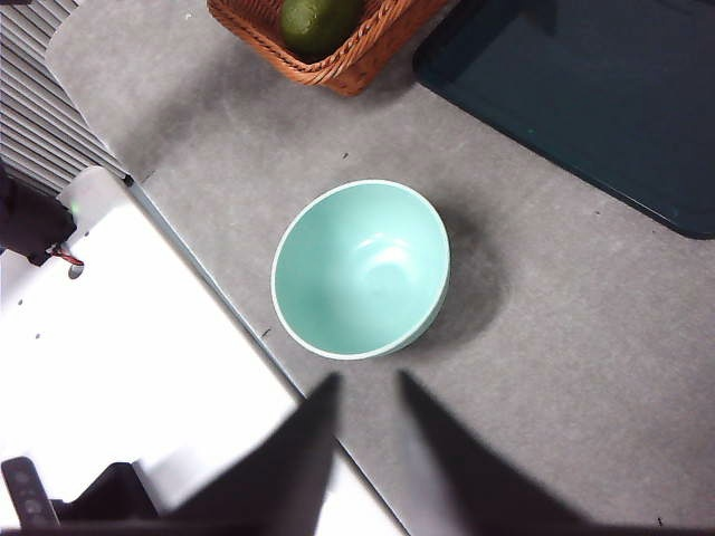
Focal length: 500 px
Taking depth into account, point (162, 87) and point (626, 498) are 541 millimetres apart.
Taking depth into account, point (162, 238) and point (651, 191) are 387 millimetres apart.
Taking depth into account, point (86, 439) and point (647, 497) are 398 millimetres apart.
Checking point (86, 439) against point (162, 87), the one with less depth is point (86, 439).
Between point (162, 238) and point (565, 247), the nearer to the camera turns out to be point (565, 247).
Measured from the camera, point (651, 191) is 314 millimetres away.
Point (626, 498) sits 268 millimetres from the camera.
